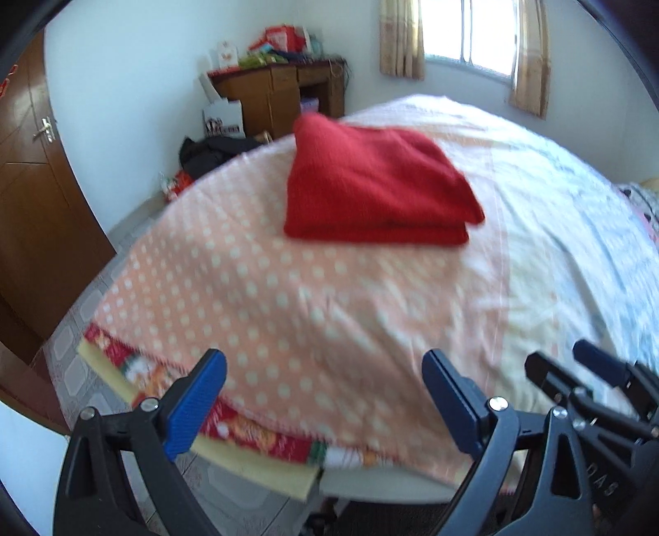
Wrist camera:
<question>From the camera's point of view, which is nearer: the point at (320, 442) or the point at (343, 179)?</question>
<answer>The point at (320, 442).</answer>
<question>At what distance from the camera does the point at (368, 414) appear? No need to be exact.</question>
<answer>Approx. 6 in.</answer>
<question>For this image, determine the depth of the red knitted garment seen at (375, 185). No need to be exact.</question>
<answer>Approx. 8 in.</answer>
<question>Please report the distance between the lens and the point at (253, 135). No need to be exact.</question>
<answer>Approx. 61 in.</answer>
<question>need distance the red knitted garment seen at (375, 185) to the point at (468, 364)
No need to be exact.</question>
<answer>Approx. 7 in.</answer>
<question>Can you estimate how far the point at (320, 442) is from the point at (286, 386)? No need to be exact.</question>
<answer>Approx. 2 in.</answer>
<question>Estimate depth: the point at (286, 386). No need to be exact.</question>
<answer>Approx. 7 in.</answer>
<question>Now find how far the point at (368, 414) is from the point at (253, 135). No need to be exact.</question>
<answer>Approx. 73 in.</answer>
